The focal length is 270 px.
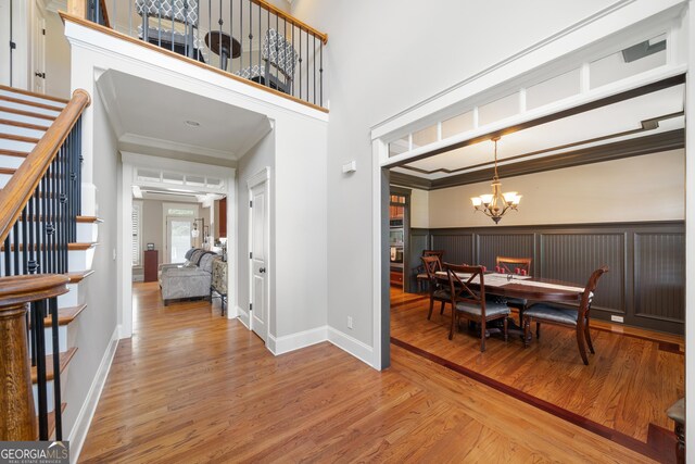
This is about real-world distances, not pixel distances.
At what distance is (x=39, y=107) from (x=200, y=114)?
1.33 metres

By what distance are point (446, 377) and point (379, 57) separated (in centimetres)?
317

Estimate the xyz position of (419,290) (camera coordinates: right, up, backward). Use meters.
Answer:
(1.63, -1.32, -6.05)

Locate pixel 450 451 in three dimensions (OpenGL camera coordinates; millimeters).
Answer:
(635, -1357, -1664)

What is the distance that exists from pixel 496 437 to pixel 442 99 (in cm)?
243

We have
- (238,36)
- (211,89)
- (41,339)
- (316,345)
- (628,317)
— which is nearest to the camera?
(41,339)

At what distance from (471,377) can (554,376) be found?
0.76m

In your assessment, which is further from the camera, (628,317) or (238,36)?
(238,36)

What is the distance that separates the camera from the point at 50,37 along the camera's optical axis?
4.25 meters

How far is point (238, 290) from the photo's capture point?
4305 mm

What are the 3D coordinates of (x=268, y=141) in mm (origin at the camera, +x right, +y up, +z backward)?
(-926, 1060, -3162)

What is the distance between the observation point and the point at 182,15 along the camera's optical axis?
110 inches

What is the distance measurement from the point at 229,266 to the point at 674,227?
6.26 metres

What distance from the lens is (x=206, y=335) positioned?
3543mm

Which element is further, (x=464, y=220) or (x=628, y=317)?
(x=464, y=220)

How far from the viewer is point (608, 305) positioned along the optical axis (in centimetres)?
403

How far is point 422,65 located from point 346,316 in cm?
258

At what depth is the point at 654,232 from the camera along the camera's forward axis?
3650 millimetres

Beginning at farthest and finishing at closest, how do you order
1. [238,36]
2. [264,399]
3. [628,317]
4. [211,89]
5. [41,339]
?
[238,36]
[628,317]
[211,89]
[264,399]
[41,339]

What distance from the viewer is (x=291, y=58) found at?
3670mm

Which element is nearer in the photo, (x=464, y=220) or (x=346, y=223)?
(x=346, y=223)

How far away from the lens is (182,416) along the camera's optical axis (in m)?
1.97

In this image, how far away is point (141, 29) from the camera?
261cm
